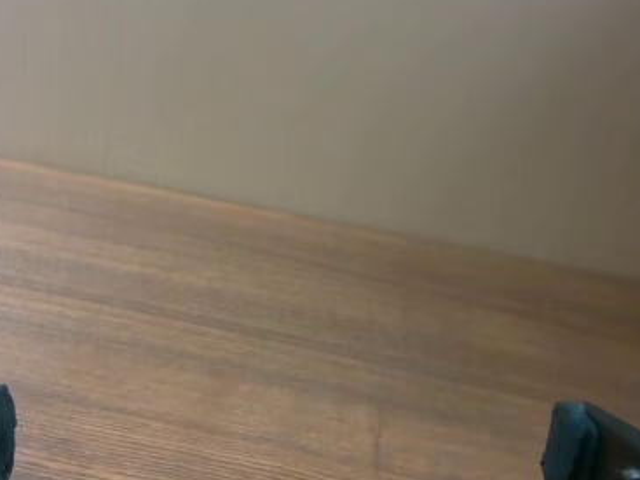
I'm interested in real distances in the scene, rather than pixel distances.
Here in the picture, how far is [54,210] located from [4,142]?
14.9 cm

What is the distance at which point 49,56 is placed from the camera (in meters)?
0.565

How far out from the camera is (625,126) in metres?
0.600

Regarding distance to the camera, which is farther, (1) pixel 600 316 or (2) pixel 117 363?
(1) pixel 600 316

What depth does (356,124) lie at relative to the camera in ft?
1.961

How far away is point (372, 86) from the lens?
58.0 centimetres

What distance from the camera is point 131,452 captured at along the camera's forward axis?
0.307 meters

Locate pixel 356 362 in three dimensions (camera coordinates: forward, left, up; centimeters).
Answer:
(42.1, -2.6, -8.9)

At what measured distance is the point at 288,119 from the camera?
59.5cm

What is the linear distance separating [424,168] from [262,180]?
178mm

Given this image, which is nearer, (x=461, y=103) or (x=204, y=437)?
(x=204, y=437)

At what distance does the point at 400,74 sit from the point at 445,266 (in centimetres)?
20.3

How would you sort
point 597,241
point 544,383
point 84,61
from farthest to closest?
point 597,241 > point 84,61 > point 544,383

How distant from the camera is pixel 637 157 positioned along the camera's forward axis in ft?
2.017

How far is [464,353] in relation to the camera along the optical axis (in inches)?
18.11

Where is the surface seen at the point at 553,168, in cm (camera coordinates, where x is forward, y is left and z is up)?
(61.9, -25.1, 7.7)

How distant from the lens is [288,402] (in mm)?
368

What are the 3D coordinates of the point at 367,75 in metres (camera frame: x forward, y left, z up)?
(0.575, -0.047, 0.167)

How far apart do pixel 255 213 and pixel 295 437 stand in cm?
31.0

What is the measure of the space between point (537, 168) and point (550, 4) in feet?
0.547

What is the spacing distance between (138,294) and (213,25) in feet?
0.930

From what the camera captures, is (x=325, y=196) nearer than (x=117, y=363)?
No

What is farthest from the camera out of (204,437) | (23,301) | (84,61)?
(84,61)
